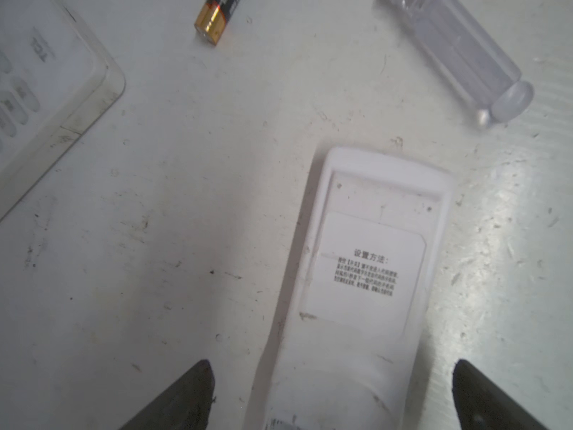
Which has the lower depth value, the spot at pixel (55, 268) or the spot at pixel (395, 165)?
=> spot at pixel (395, 165)
What's the camera's distance to the spot at pixel (210, 194) in cm? Digits only.
=> 13.0
what depth is the spot at pixel (222, 406) at
Use cm. Digits only.
=> 12.0
The spot at pixel (313, 316) and the spot at pixel (101, 353): which one is nearer to the camera?
=> spot at pixel (313, 316)
